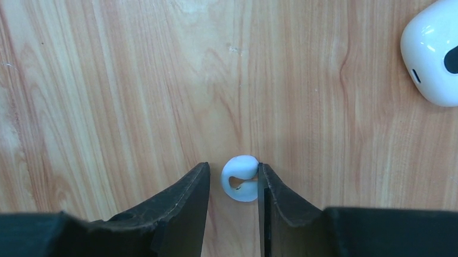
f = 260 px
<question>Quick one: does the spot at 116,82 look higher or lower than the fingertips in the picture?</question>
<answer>higher</answer>
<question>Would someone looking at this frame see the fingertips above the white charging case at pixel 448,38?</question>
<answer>no</answer>
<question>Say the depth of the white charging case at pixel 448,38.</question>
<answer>11.9 centimeters</answer>
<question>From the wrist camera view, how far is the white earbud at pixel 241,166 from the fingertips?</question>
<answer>0.8 centimeters</answer>
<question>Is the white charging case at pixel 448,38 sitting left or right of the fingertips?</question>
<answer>right</answer>
